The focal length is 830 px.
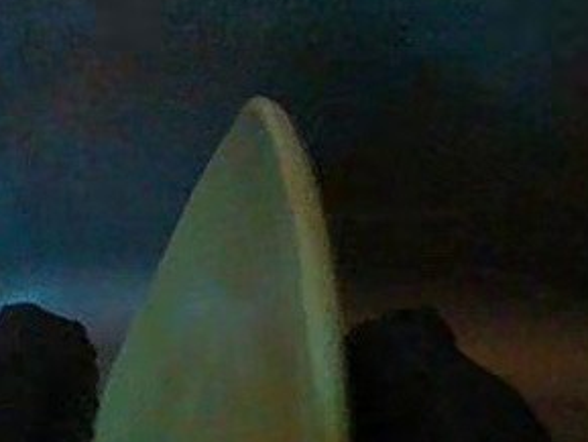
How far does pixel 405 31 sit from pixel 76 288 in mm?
185

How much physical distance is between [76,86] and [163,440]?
0.567 feet

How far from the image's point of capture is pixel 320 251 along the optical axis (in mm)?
96

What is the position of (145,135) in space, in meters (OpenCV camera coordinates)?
(-0.060, -0.034, 0.323)

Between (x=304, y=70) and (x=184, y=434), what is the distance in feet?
0.519

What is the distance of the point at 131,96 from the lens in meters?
0.314

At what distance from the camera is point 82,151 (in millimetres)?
331

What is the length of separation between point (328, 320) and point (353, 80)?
0.217 meters

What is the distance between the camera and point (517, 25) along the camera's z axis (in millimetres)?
274

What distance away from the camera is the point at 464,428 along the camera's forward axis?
7.3 cm

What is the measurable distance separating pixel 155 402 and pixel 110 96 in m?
0.151

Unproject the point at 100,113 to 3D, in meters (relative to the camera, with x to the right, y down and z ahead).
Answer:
(-0.077, -0.043, 0.320)

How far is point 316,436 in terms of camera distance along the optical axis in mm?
80

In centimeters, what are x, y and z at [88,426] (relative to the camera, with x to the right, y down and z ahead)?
(-2.2, 2.2, 8.3)

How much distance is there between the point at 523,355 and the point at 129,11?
202mm

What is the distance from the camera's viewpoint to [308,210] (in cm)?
10.1

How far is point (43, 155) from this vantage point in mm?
333

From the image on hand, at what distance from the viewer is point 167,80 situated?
1.011ft
